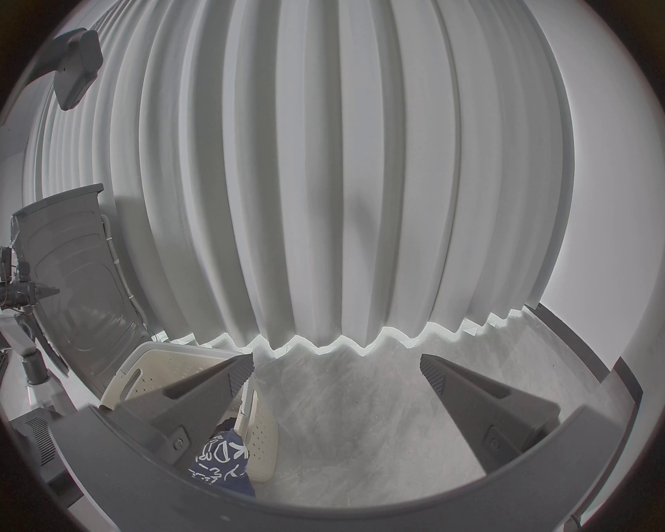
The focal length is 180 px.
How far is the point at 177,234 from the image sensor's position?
0.56 m

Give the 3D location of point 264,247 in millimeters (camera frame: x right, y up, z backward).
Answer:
(-229, 62, -580)

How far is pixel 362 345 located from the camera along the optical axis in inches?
29.46

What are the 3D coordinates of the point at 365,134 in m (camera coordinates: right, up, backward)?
(0.095, 0.382, -0.452)

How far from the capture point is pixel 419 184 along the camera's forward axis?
0.54m

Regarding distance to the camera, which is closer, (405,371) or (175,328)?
(405,371)

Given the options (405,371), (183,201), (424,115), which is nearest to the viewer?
(424,115)

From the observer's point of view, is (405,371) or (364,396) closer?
(364,396)

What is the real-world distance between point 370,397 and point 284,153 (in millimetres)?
878

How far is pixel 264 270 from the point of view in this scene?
0.60m

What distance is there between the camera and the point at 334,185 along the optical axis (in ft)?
1.76

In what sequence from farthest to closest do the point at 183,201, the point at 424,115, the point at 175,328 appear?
the point at 175,328 > the point at 183,201 > the point at 424,115

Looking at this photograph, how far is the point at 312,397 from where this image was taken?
57.0 centimetres

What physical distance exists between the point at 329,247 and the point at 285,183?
25.4cm

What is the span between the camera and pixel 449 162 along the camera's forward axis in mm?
462

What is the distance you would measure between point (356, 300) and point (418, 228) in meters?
0.35

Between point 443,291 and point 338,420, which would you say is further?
point 443,291

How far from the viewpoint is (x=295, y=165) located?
1.605ft

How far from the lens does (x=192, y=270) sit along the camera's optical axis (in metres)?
0.64

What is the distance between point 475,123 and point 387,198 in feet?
1.52

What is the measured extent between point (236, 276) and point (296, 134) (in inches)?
21.34

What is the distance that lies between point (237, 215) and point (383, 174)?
1.545 feet

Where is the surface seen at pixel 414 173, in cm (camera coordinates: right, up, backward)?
(27.2, 31.2, -53.5)
